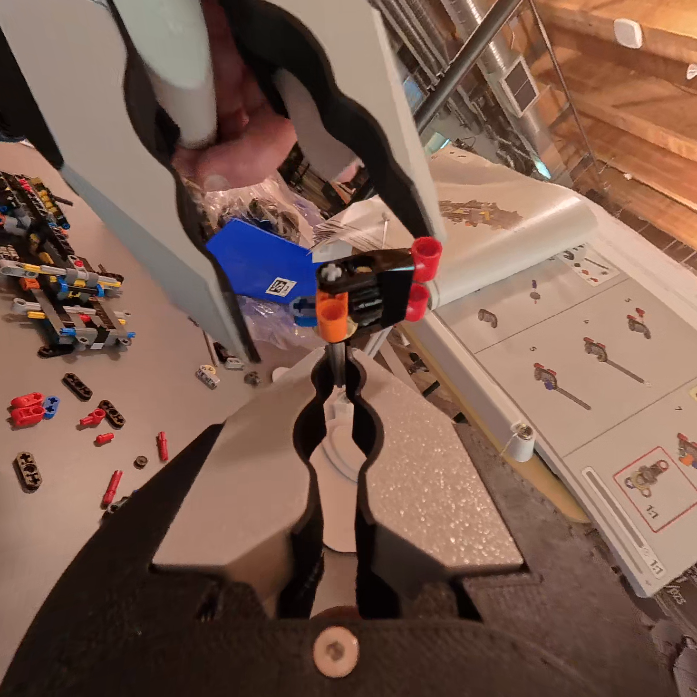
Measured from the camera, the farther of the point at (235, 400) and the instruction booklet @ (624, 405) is the point at (235, 400).
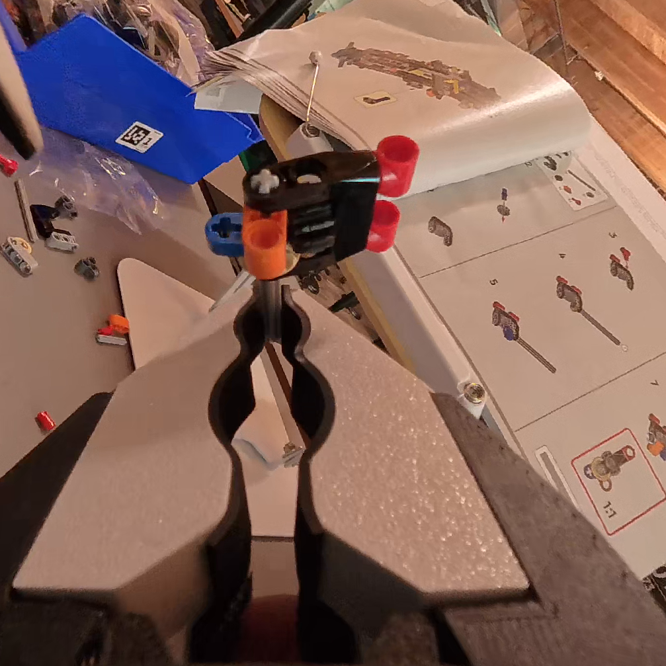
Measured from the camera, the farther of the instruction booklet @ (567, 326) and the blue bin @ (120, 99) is the blue bin.
